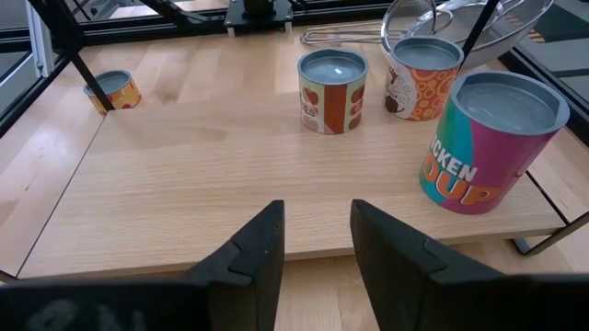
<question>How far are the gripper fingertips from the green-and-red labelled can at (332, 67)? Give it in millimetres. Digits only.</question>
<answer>214</answer>
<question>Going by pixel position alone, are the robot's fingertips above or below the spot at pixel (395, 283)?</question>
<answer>above</answer>
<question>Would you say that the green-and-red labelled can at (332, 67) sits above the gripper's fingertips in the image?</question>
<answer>yes</answer>
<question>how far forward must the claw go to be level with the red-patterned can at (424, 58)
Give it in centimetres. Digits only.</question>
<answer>21.2</answer>
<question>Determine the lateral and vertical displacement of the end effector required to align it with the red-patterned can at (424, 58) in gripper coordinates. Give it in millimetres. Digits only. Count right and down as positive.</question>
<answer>(115, -53)</answer>
